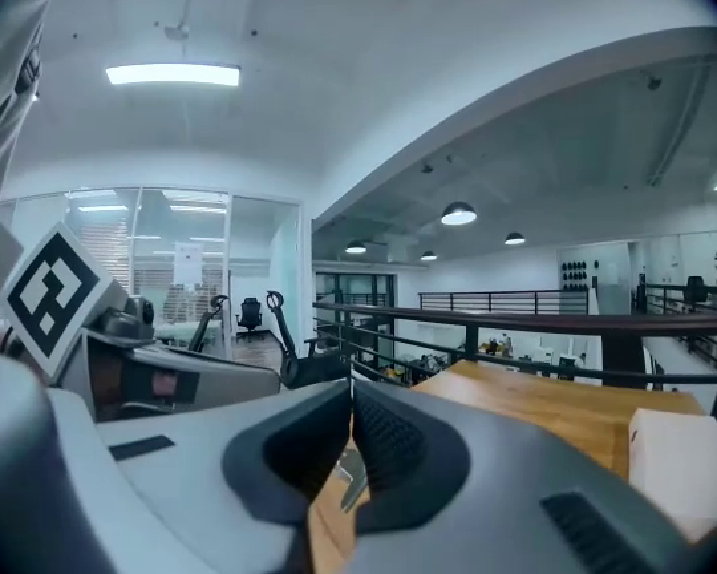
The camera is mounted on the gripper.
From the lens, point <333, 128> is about 89 inches away.
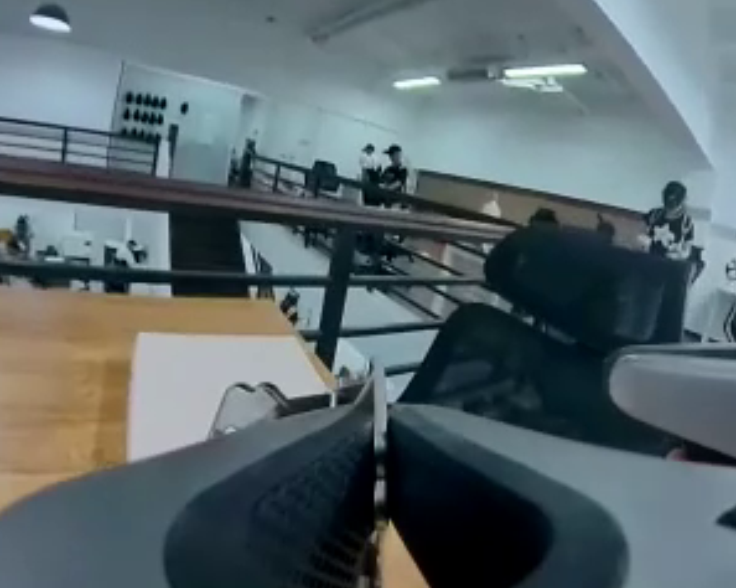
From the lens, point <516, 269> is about 24 inches away.
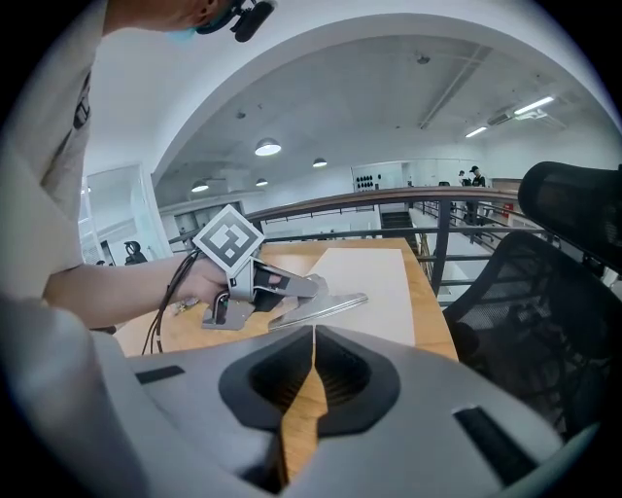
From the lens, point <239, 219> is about 7 inches away.
